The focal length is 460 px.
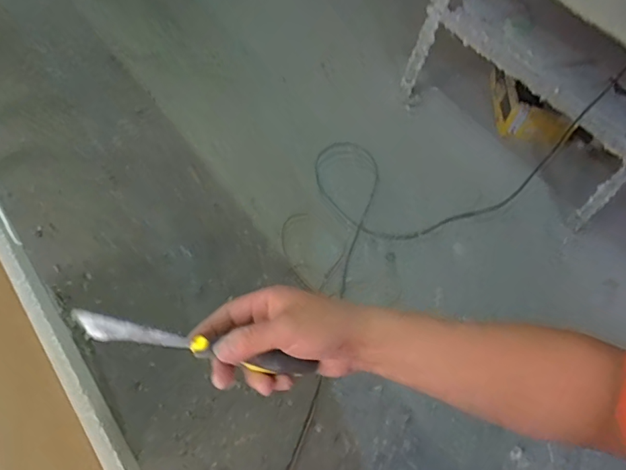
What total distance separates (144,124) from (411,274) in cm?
126.0

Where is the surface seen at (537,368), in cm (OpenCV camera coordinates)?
(18.1, 10.8, 36.9)

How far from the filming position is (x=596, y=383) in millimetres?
364

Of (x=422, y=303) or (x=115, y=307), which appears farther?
(x=422, y=303)

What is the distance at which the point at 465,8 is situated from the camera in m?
1.869

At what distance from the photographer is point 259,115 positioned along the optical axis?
2229mm

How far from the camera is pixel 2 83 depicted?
1.972 meters

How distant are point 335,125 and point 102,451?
2030 mm

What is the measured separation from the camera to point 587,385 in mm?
362

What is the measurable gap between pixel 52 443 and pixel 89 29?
2.300 meters

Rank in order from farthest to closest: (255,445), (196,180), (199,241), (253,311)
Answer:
(196,180)
(199,241)
(255,445)
(253,311)

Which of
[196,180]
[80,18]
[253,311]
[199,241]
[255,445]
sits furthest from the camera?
[80,18]

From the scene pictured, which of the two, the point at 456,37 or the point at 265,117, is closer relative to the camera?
the point at 456,37

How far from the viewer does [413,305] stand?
168.7 centimetres

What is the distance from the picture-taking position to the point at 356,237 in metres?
1.725

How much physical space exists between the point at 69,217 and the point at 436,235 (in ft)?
4.543

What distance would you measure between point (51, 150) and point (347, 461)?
1559 millimetres

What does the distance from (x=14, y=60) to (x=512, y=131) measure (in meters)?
2.328

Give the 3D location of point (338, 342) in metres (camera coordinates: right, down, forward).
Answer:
(0.021, 0.090, 0.381)

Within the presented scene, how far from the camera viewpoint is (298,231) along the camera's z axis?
1.697m

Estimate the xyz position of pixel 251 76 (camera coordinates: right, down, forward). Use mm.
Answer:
(-294, -761, 2206)

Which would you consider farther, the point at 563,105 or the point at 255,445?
the point at 563,105

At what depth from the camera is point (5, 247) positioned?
0.547 meters
